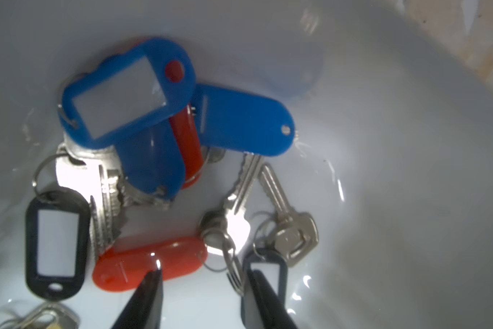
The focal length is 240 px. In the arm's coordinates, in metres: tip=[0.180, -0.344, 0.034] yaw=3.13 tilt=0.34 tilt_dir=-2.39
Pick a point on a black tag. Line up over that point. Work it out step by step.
Black tag: at (56, 242)
Spot straight below the gripper: (201, 251)
Offset right in the image ~ -0.058 m
Offset up in the image ~ 0.014 m
Image right, in the arm's axes = (cos(yaw), sin(yaw)) = (cos(3.13), sin(3.13)) = (-1.000, 0.012)
Image up, in the arm's axes = (-sin(yaw), cos(yaw)) = (-0.012, -1.000)
Move = offset right * image right + offset up * image up = -0.058 * (-1.000, 0.012) + 0.014 * (-0.012, -1.000) = (0.058, -0.015) m
Target = tip + move = (0.180, -0.344) + (0.058, -0.015) = (0.238, -0.359) m
Length of the move = sqrt(0.058**2 + (-0.015)**2) = 0.060 m
Lined up before the move (within 0.02 m)? 0.060 >= 0.02, so no
